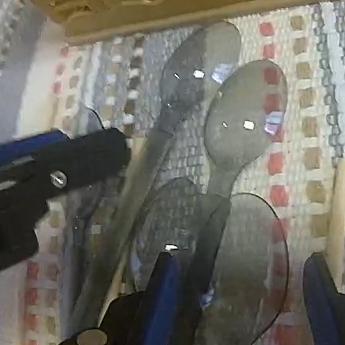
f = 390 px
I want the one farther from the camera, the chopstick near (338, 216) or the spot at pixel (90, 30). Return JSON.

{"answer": "spot at pixel (90, 30)"}

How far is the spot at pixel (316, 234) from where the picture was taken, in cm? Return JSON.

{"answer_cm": 13.1}

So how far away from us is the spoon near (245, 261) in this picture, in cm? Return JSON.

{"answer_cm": 14.1}

